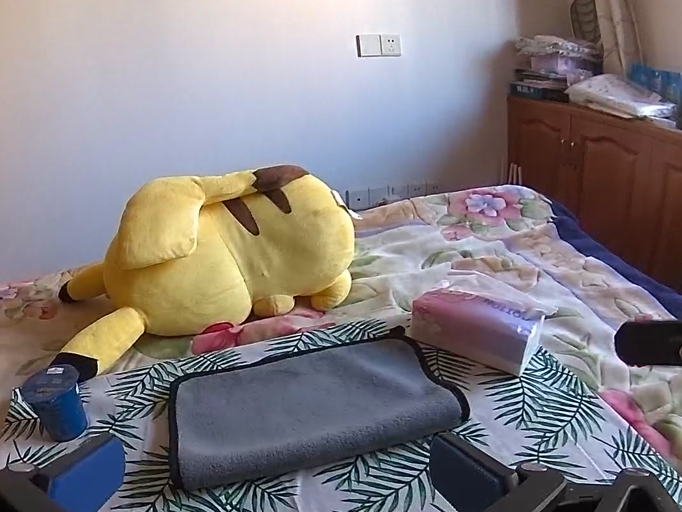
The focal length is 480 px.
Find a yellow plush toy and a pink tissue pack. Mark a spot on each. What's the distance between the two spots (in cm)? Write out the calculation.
Yellow plush toy: at (231, 256), depth ≈ 66.9 cm
Pink tissue pack: at (474, 326), depth ≈ 51.9 cm
Difference across the image ≈ 31.0 cm
Depth difference = 66.9 − 51.9 = 15.0 cm
Total distance = √(difference across the image² + depth difference²) = √(31.0² + 15.0²) = 34.4 cm
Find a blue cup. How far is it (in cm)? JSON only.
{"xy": [59, 403], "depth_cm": 45.0}
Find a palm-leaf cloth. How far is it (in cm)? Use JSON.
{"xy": [212, 511], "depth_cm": 38.3}
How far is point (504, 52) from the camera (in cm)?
153.5
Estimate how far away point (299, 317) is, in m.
0.71
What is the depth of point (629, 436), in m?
0.39
